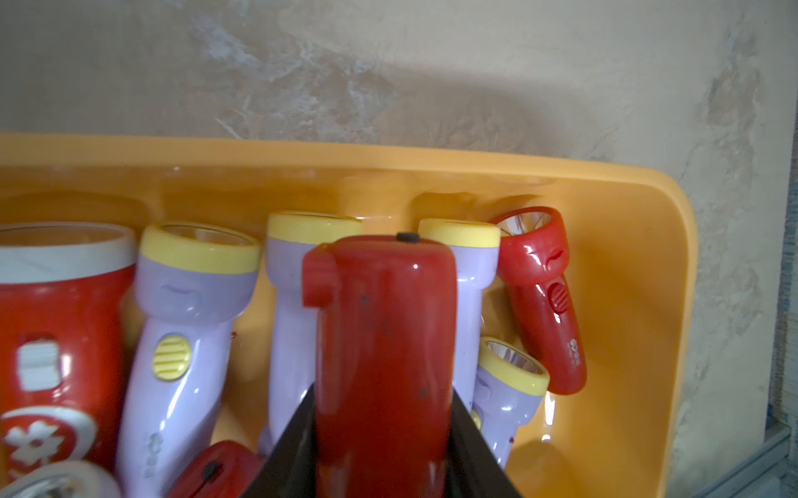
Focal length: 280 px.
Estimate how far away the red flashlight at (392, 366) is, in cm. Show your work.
Physical size: about 3.2 cm
Edge pixels: (316, 366), (453, 366)
Size in the image = 453 - 316 = 137 px
Depth = focal length * physical size / size in the image = 280 * 3.2 / 137 = 6.5 cm
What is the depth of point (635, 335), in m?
0.19
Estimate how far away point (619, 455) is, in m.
0.20
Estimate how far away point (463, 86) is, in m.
0.18
